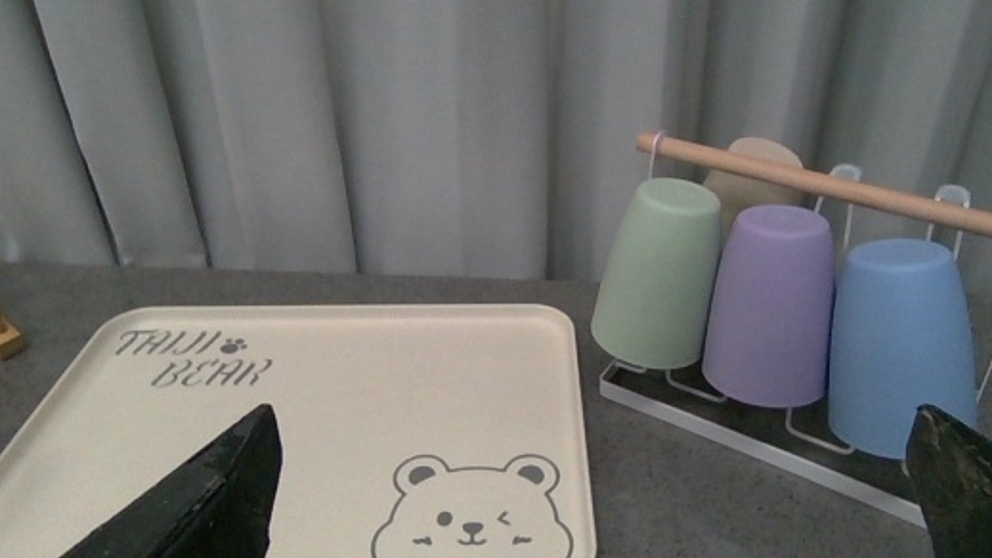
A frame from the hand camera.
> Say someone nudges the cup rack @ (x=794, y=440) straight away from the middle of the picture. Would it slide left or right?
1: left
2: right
2
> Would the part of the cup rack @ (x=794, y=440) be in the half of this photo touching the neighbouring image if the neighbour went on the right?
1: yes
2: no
1
